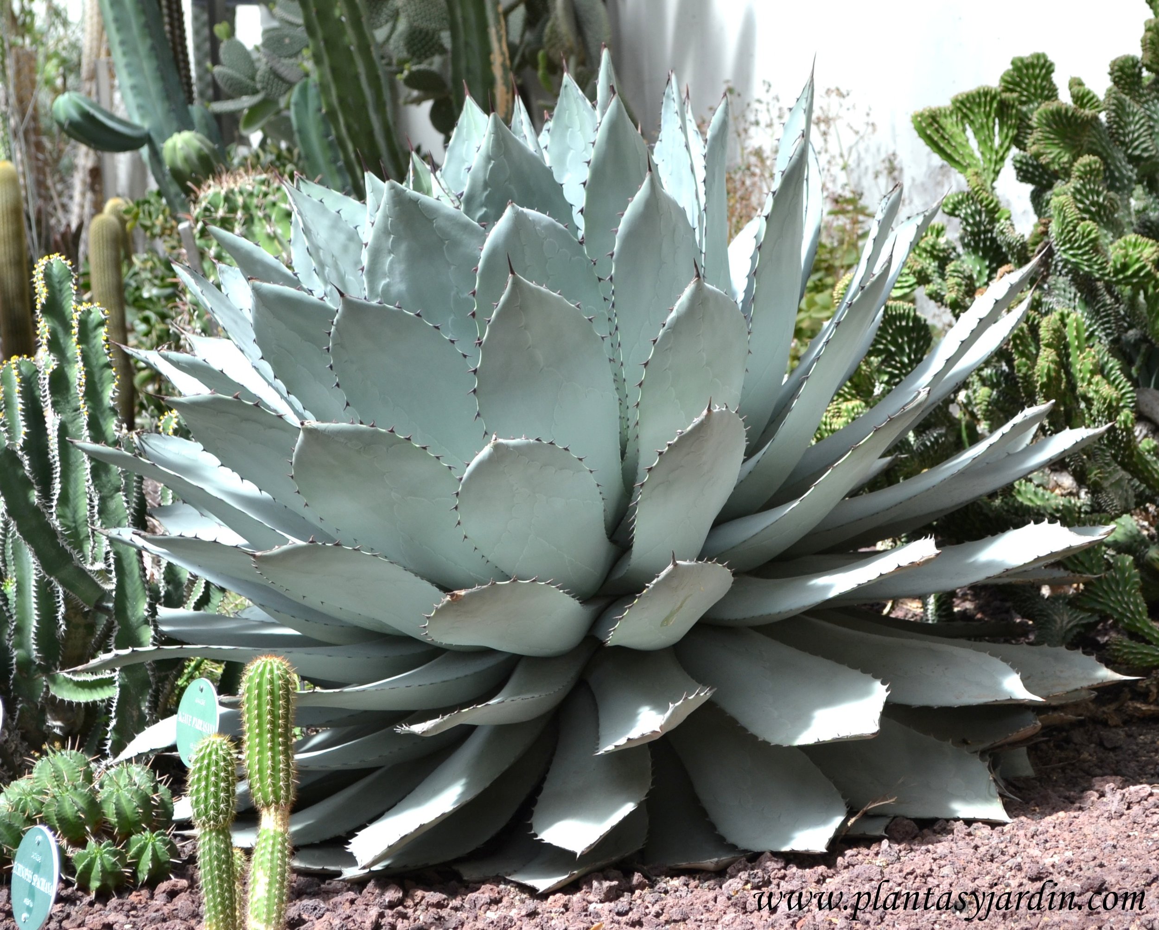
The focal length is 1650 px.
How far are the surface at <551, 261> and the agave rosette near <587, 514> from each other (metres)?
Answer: ~0.22 meters
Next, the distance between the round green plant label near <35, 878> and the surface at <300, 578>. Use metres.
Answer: ~0.31 meters
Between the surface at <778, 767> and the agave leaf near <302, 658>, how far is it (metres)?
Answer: ~0.41 meters
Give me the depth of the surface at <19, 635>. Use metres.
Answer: ~1.73 meters
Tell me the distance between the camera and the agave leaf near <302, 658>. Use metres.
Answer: ~1.38 meters
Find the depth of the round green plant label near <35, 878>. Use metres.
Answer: ~1.27 meters
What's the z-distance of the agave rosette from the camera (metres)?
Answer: ~1.32 meters
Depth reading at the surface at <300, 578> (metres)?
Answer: ~1.30 meters
